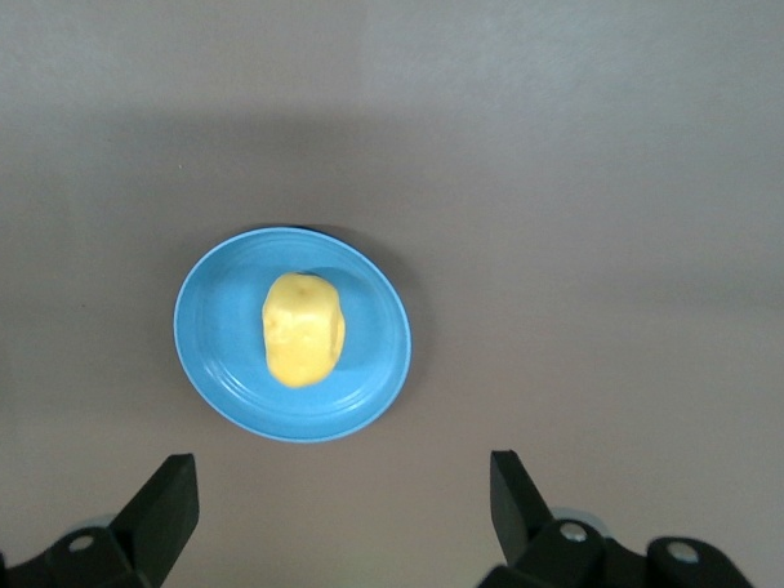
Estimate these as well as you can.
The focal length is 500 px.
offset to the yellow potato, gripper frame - 1.7 inches left, 0.1 inches up, 8.8 inches forward.
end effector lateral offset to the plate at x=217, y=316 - 4.9 inches left.
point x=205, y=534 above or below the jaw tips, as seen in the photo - Below.
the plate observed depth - 16.9 inches.
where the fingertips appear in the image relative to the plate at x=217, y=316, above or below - Below.
